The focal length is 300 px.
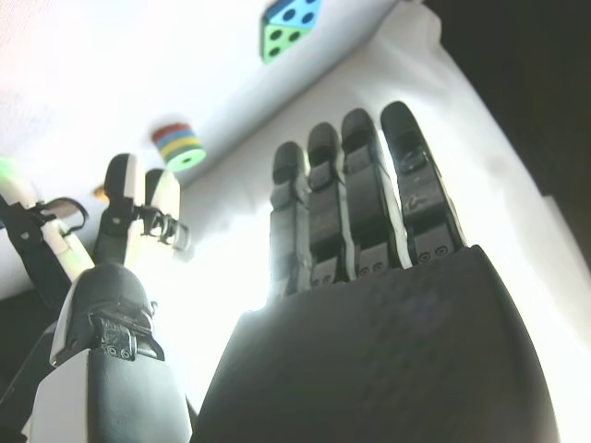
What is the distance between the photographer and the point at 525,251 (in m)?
0.33

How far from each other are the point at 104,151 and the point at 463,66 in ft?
1.25

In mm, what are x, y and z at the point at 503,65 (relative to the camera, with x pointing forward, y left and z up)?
(319, -198, 180)

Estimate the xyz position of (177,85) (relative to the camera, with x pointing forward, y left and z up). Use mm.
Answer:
(260, 119, 129)

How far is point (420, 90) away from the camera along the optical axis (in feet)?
1.09

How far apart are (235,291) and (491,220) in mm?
378

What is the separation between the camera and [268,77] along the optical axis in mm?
325

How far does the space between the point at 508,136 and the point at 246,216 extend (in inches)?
13.94

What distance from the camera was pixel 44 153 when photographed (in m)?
0.25

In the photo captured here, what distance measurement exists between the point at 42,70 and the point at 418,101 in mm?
323

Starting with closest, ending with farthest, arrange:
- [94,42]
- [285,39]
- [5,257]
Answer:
[94,42]
[285,39]
[5,257]

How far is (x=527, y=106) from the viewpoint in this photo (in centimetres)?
31.9

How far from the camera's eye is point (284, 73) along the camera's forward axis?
13.20 inches

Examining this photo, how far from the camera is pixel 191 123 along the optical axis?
0.33 m

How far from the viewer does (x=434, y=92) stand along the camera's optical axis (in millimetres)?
327

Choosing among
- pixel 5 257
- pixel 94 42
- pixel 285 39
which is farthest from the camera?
pixel 5 257

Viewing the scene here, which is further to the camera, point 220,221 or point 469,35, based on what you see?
point 220,221

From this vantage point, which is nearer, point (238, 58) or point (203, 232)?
point (238, 58)

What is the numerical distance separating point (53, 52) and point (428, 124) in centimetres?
32.0

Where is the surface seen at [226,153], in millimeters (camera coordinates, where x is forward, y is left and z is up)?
(462, 136, 125)

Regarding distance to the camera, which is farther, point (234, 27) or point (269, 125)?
point (269, 125)

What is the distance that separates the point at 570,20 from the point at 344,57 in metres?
0.23

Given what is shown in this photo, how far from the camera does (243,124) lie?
401mm
